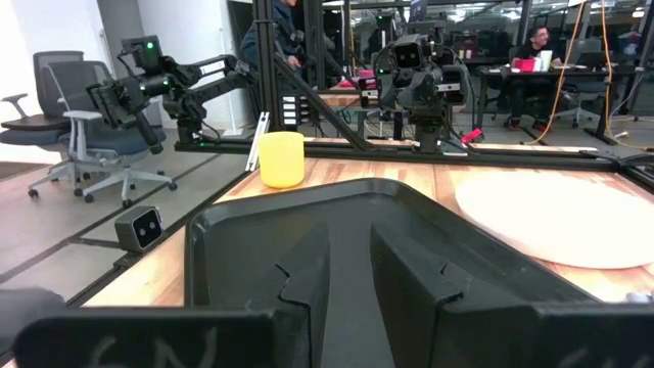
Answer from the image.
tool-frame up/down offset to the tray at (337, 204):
down by 16.8 centimeters
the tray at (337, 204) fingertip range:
43.5 centimeters
